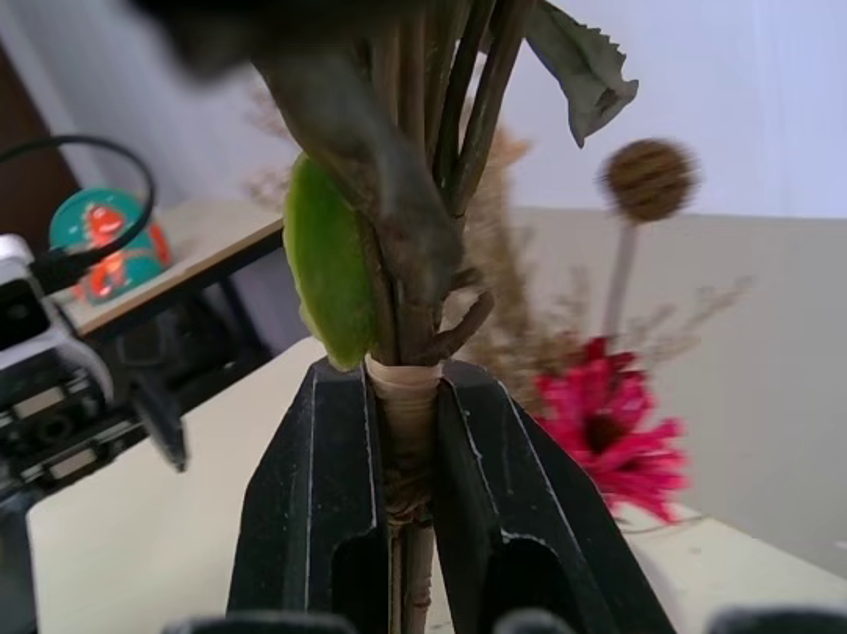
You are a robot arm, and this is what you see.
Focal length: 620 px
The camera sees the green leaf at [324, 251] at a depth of 74 mm.
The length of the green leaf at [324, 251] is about 27 mm.
